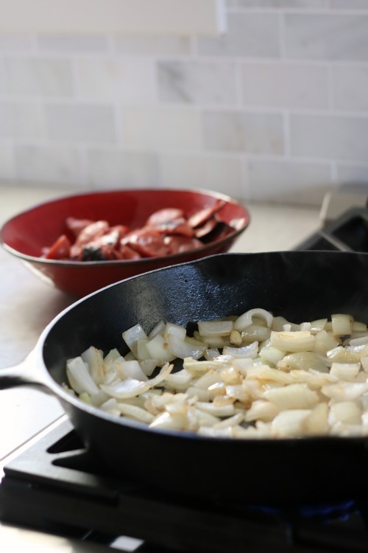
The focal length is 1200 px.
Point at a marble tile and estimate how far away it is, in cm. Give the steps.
Position in the image: (285, 85)
Edges: (241, 82), (327, 88)
Span in the image = √((327 − 241)² + (88 − 82)²) = 86 px
Physical span ≈ 14.5 cm
Distance from the camera = focal length × physical span ÷ span in the image = 1200 × 14.5 ÷ 86 = 202.3 cm
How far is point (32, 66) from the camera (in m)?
2.278
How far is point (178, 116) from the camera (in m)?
2.155
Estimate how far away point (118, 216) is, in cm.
191.9
